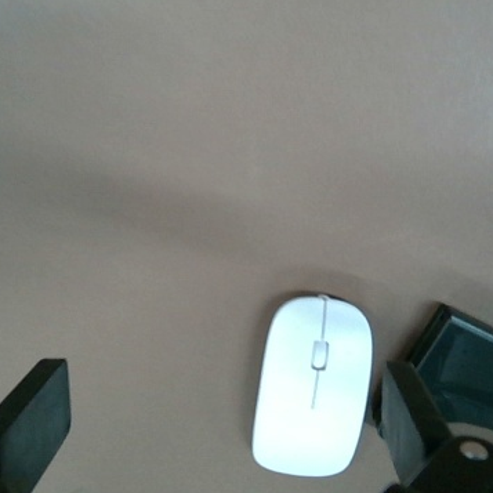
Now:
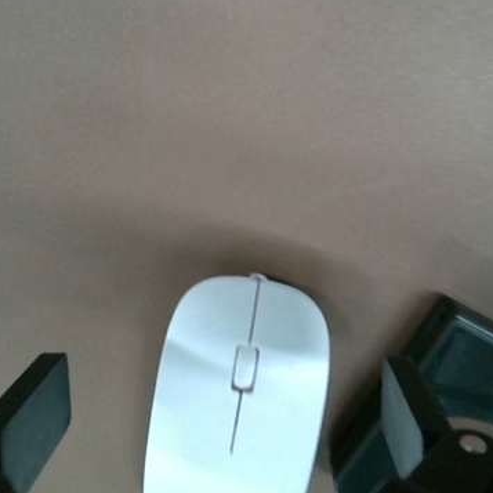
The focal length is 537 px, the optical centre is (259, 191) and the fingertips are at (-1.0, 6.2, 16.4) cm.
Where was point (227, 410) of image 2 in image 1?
[310, 381]
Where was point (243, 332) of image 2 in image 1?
[318, 332]
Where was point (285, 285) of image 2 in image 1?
[341, 301]
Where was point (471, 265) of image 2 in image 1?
[460, 284]
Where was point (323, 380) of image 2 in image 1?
[369, 362]
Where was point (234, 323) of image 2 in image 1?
[312, 327]
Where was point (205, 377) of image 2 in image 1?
[295, 361]
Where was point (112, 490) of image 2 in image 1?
[226, 442]
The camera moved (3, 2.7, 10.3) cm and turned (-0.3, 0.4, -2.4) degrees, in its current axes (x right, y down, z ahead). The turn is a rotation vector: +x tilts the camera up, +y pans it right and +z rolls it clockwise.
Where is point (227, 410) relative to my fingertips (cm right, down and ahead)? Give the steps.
In image 1: (310, 381)
Lens distortion: small
Without the rotation = (310, 381) rotated by (0.3, -0.4, 2.4) degrees = (298, 380)
Shift in x = 298 - 227 = 71 px
Pixels from centre = 298 - 259 = 39 px
Depth = (focal length * move right - pixels from centre * move ahead) / shift = (537 * 3 - 39 * 10.3) / 71 = (1611 - 401.7) / 71 = 1209.3 / 71 = 17.0 cm
Right of the camera = (x - centre x) * depth / focal length = (227 - 259) * 17.0 / 537 = -1.0 cm
Down from the camera = (y - centre y) * depth / focal length = (410 - 191) * 17.0 / 537 = 6.9 cm
From the fingertips = (right, down, depth) - fingertips = (-1.0, 6.9, 17.0) - (-1.0, 6.2, 16.4) = (0.0, 0.7, 0.6) cm
Between the fingers? maybe
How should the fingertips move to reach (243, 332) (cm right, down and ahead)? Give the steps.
In image 1: (318, 332)
Lens distortion: small
Without the rotation = (318, 332) rotated by (0.3, -0.4, 2.4) degrees = (308, 331)
Shift in x = 308 - 243 = 65 px
Pixels from centre = 308 - 259 = 49 px
Depth = (focal length * move right - pixels from centre * move ahead) / shift = (537 * 3 - 49 * 10.3) / 65 = (1611 - 504.7) / 65 = 1106.3 / 65 = 17.0 cm
Right of the camera = (x - centre x) * depth / focal length = (243 - 259) * 17.0 / 537 = -0.5 cm
Down from the camera = (y - centre y) * depth / focal length = (332 - 191) * 17.0 / 537 = 4.5 cm
From the fingertips = (right, down, depth) - fingertips = (-0.5, 4.5, 17.0) - (-1.0, 6.2, 16.4) = (0.5, -1.7, 0.6) cm
Between the fingers? maybe
